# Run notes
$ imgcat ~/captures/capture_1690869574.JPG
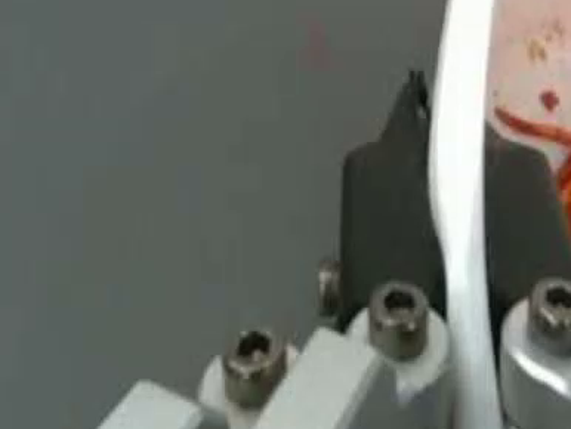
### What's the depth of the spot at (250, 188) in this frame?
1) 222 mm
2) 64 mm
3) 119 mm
1) 222 mm

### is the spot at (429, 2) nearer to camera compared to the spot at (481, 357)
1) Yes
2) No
2) No

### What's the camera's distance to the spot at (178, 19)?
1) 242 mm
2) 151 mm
1) 242 mm

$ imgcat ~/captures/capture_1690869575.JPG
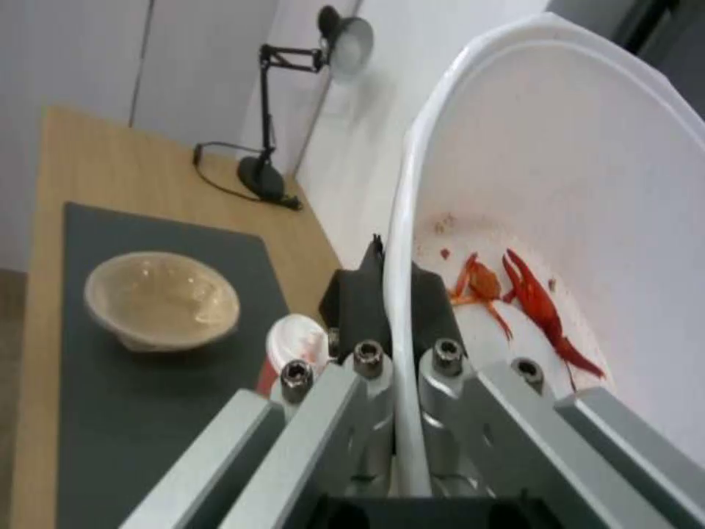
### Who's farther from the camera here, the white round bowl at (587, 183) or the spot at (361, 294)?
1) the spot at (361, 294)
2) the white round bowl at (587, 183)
2) the white round bowl at (587, 183)

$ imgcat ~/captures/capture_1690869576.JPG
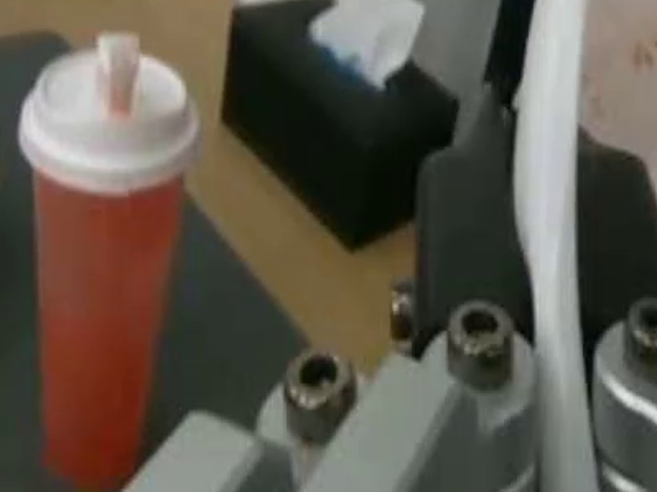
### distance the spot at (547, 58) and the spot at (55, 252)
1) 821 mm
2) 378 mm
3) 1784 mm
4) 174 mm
2) 378 mm

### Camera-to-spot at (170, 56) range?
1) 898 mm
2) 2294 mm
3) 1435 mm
1) 898 mm

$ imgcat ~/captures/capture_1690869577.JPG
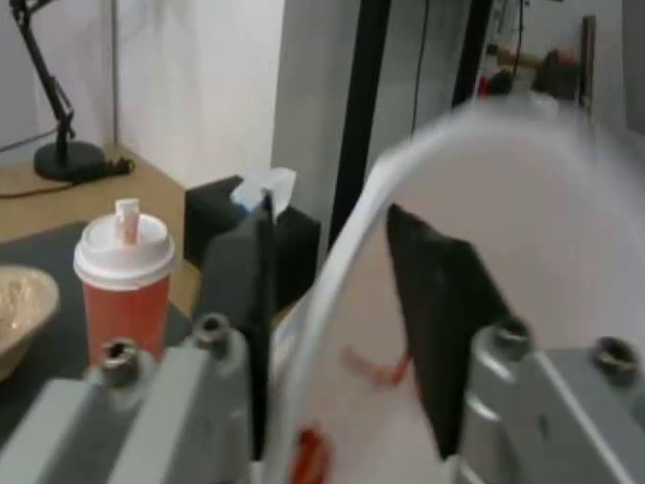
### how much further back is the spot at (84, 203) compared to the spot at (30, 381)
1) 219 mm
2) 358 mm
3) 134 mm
2) 358 mm

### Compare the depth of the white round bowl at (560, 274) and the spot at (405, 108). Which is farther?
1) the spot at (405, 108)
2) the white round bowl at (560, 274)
1) the spot at (405, 108)

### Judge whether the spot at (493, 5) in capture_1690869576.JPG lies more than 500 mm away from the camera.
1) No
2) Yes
2) Yes

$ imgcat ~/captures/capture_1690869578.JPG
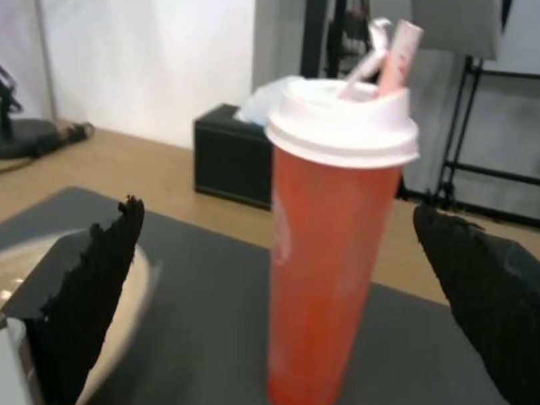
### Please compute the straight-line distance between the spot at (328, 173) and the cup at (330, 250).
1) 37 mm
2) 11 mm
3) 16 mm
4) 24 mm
1) 37 mm

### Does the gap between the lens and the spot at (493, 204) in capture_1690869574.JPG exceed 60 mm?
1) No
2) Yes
2) Yes

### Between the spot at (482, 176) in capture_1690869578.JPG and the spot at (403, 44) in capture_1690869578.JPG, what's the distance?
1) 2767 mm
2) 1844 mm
1) 2767 mm

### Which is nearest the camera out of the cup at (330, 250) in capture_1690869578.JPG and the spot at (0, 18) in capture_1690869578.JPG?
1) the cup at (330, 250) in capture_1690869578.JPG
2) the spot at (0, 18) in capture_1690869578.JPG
1) the cup at (330, 250) in capture_1690869578.JPG

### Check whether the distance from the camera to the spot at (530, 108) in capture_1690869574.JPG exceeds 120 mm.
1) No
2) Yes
2) Yes

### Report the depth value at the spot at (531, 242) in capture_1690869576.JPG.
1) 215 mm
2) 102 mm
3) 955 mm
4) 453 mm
2) 102 mm

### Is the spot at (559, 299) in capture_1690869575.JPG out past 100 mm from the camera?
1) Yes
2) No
1) Yes

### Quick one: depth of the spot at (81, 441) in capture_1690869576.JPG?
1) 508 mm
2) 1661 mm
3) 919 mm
1) 508 mm

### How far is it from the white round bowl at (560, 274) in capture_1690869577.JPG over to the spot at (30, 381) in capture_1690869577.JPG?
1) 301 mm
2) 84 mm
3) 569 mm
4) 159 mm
3) 569 mm

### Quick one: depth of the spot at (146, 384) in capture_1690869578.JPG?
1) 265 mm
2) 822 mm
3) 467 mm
1) 265 mm

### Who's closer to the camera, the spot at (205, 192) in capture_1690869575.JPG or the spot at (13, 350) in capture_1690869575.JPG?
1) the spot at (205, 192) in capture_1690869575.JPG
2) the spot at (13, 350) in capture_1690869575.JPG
1) the spot at (205, 192) in capture_1690869575.JPG

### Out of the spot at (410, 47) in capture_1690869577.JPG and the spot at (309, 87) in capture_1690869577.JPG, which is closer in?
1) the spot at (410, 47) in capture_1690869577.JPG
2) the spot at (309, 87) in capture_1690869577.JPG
2) the spot at (309, 87) in capture_1690869577.JPG

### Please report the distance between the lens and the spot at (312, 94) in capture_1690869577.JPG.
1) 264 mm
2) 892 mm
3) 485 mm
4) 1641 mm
2) 892 mm

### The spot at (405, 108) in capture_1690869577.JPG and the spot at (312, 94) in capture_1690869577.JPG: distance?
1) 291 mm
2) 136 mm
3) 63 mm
1) 291 mm

